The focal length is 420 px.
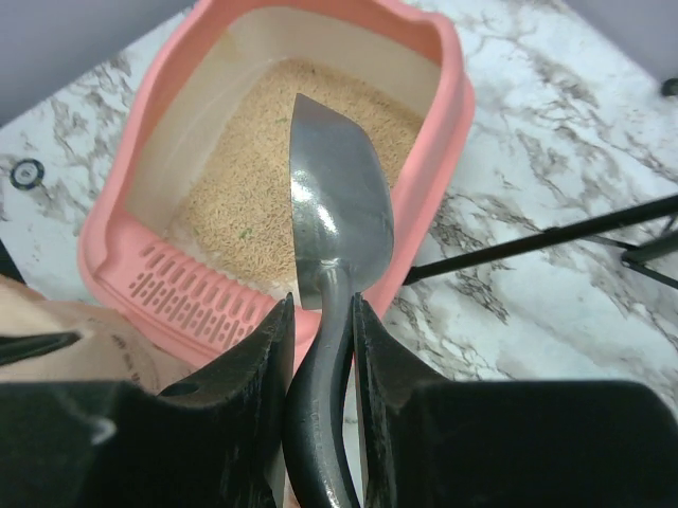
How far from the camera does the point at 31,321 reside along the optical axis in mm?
214

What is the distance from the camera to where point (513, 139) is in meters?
0.47

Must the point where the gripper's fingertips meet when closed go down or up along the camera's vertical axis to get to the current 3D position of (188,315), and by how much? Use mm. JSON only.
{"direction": "down", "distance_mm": 30}

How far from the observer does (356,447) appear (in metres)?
0.40

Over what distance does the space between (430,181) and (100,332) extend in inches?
10.31

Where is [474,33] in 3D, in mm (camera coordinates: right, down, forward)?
(164, -276, 510)

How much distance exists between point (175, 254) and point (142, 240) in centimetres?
3.1

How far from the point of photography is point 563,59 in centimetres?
49.6

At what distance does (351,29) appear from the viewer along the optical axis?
0.42m

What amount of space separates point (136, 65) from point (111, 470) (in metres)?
0.60

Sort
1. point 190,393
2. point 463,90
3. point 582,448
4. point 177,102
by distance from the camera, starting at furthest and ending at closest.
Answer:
1. point 177,102
2. point 463,90
3. point 190,393
4. point 582,448

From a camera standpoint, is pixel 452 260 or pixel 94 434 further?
pixel 452 260

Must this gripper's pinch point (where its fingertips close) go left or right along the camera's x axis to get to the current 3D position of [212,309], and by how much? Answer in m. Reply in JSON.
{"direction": "left", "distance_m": 0.102}

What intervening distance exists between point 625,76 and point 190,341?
560mm

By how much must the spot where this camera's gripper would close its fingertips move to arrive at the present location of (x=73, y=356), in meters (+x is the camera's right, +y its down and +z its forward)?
(-0.129, 0.031, 0.058)

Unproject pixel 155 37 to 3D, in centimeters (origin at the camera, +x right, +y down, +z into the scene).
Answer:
(-24.0, -28.2, 52.9)

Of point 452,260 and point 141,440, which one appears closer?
point 141,440

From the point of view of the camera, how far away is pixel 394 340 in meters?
0.10

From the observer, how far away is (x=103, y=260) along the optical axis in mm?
348

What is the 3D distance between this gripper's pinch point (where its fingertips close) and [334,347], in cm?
2.6

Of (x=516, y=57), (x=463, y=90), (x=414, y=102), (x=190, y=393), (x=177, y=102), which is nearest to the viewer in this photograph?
(x=190, y=393)

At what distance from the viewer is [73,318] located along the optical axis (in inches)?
9.06

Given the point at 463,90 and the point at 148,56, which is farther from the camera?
the point at 148,56

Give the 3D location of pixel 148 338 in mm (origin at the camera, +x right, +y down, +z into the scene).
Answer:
(-159, 68, 341)

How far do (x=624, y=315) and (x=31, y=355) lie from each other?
488 millimetres

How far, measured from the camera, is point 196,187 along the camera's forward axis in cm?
46.9

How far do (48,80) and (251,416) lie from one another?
621 millimetres
